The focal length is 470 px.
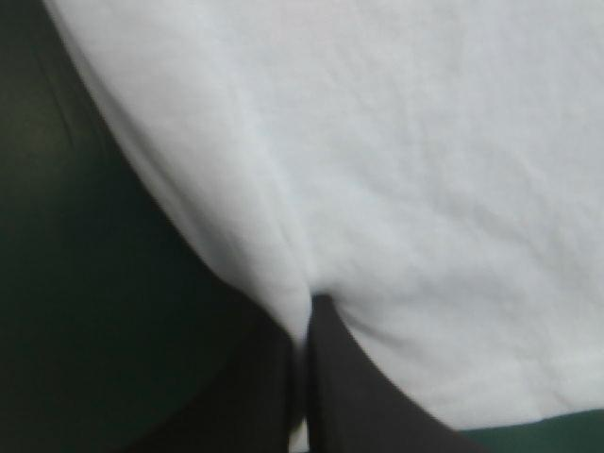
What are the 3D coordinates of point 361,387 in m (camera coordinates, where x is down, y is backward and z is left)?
(0.030, -0.075, -0.010)

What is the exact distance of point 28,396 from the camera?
0.428ft

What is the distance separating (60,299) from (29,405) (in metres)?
0.037

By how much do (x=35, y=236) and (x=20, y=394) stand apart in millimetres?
49

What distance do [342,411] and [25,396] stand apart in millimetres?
105

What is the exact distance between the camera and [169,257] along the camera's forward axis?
118mm

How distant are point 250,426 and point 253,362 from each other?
0.019 meters

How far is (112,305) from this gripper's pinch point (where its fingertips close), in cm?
5.0

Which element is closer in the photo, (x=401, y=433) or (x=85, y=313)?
(x=401, y=433)

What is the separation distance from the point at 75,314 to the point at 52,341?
0.035 feet

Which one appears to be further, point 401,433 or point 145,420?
point 145,420

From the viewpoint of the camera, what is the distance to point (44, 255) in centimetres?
11.5

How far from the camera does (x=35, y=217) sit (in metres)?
0.111

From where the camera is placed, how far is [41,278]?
11.8 cm

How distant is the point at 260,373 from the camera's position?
0.079 m

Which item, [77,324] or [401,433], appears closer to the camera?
[401,433]

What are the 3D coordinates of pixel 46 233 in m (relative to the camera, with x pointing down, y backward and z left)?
(0.007, -0.113, 0.060)

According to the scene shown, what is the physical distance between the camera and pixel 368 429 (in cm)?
6.3

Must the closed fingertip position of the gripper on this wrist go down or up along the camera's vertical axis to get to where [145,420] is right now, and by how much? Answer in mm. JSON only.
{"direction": "down", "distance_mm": 31}

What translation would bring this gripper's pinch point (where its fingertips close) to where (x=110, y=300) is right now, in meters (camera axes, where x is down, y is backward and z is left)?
(-0.006, -0.001, 0.050)

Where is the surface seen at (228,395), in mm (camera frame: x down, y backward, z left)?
(30, -73, 11)

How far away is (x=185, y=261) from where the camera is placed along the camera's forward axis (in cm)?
11.9

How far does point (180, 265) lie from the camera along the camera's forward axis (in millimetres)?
119
